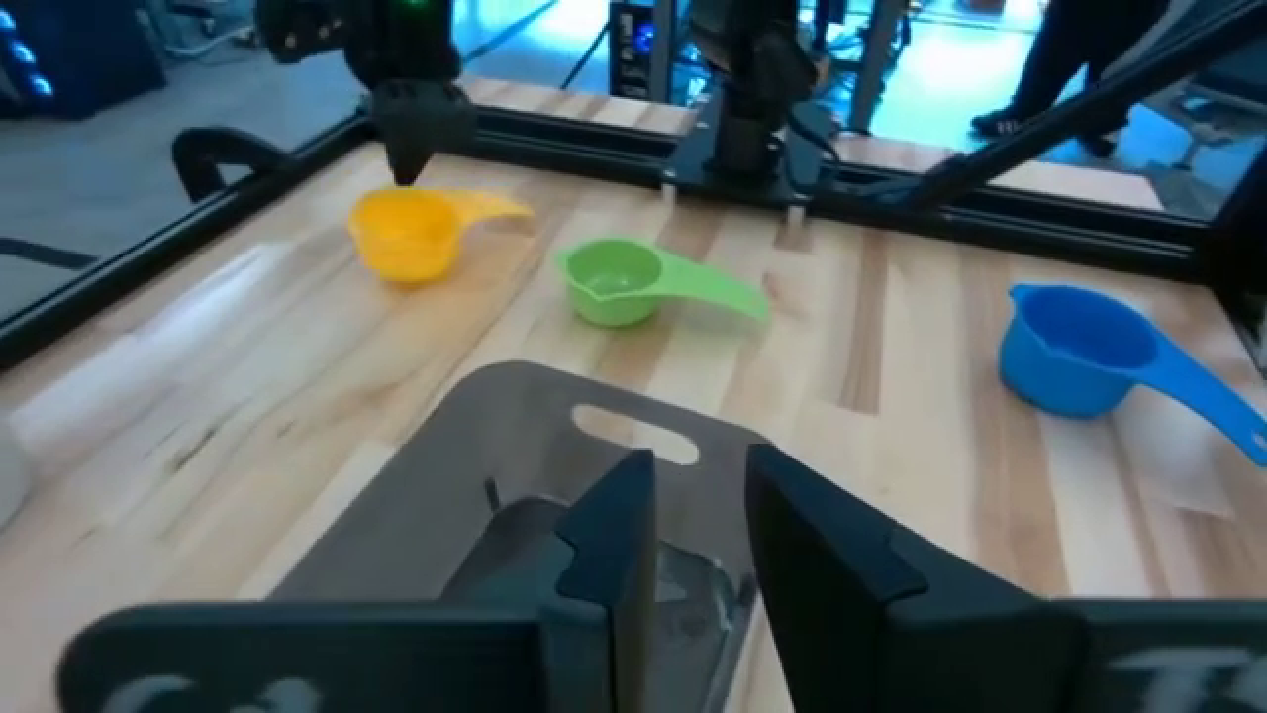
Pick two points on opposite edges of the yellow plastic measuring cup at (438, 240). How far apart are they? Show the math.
True size ~ 6.8 cm
Endpoints: (437, 278), (441, 191)
Apparent size = sqrt((441 - 437)**2 + (278 - 191)**2) = 87 px
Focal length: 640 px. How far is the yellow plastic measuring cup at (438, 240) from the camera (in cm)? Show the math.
Distance from the camera = focal length * true size / apparent size = 640 * 6.8 / 87 = 50.0 cm
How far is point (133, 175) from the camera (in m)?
2.422
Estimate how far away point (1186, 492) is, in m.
0.329
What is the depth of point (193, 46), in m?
3.446
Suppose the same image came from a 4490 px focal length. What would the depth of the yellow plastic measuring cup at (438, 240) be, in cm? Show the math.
Distance from the camera = focal length * true size / apparent size = 4490 * 6.8 / 87 = 350.9 cm
